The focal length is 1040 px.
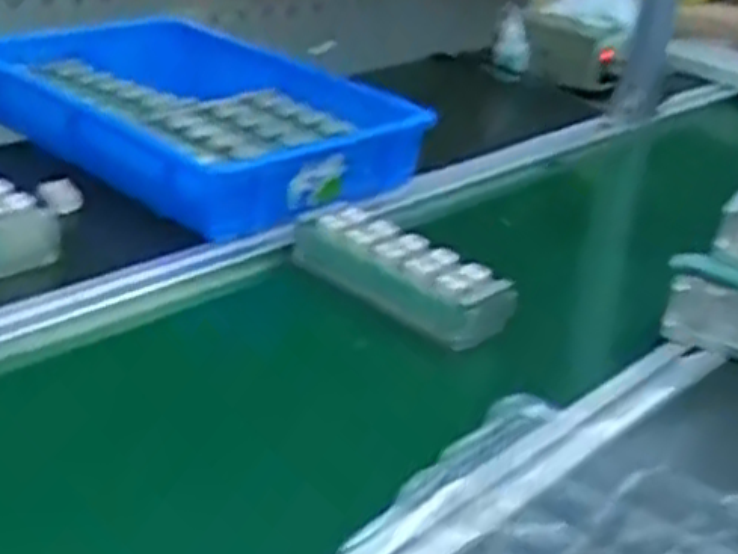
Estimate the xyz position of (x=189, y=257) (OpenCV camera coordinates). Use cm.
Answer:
(-15.5, -1.7, 89.8)

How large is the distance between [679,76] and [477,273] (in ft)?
3.11

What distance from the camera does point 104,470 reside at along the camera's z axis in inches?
37.17

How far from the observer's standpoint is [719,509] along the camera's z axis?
0.60 metres

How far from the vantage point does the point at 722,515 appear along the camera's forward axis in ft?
1.96

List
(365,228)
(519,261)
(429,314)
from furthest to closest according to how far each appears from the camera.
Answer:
(519,261)
(365,228)
(429,314)

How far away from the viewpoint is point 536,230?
1.46 metres

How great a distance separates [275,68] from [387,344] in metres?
0.44

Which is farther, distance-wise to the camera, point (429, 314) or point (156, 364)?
point (156, 364)

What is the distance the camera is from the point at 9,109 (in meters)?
1.07

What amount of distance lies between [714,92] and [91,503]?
1.11 meters

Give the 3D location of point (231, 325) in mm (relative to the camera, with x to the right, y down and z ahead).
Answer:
(-118, 42, 898)

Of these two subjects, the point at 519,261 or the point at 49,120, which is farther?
the point at 519,261

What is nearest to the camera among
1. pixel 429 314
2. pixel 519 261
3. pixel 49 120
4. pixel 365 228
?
pixel 429 314

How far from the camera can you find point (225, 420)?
2.973ft

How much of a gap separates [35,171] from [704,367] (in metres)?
0.83

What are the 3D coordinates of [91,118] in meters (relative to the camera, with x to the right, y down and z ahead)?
(-0.246, -0.141, 0.926)

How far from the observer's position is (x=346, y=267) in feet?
2.87

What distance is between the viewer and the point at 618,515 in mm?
610

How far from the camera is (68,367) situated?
95.6cm

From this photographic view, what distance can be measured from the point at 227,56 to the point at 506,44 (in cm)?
43.3

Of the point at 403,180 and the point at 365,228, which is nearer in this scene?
the point at 365,228

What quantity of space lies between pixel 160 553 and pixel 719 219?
56.2 cm
